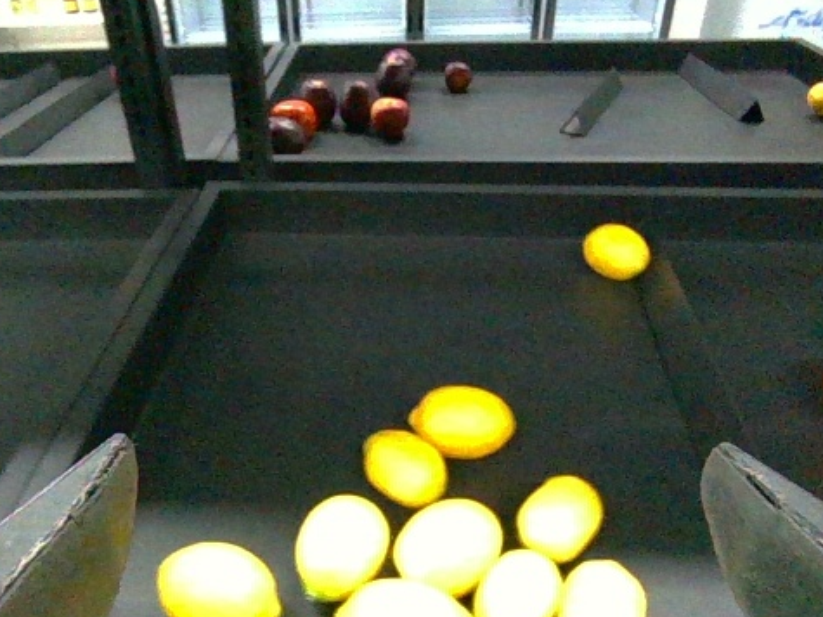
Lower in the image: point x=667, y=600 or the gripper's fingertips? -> point x=667, y=600
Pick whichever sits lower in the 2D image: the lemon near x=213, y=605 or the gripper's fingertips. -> the lemon near x=213, y=605
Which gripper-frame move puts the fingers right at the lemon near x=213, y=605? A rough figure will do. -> 11 centimeters to the left, 33 centimeters down, 22 centimeters forward
